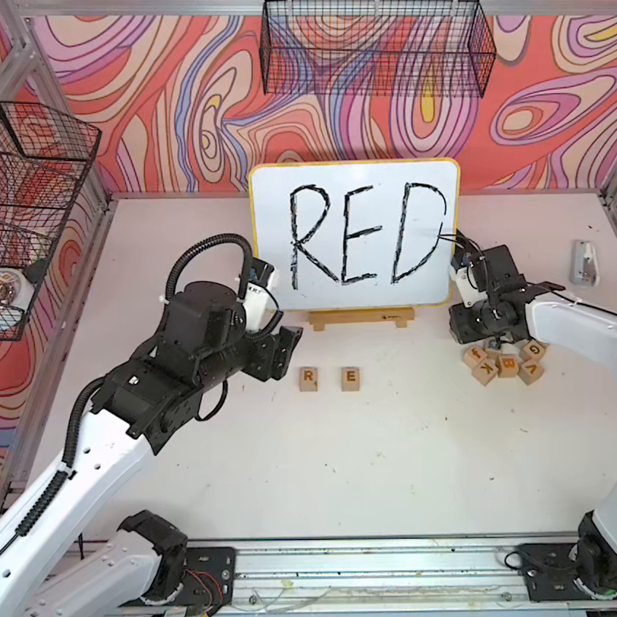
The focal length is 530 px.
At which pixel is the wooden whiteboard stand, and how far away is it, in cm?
(318, 319), 96.7 cm
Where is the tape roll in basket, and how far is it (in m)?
(8, 285), 0.739 m
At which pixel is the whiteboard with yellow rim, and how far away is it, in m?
(335, 234), 0.914 m
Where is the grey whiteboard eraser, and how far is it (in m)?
(585, 256), 1.084 m
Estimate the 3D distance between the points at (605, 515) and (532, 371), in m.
0.298
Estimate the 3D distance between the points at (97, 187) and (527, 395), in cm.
99.6
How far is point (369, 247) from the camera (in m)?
0.924
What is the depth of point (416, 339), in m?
0.986
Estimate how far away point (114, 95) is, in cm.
106.7
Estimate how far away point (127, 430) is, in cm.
48.5
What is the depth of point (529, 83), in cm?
105.6
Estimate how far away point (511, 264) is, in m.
0.784
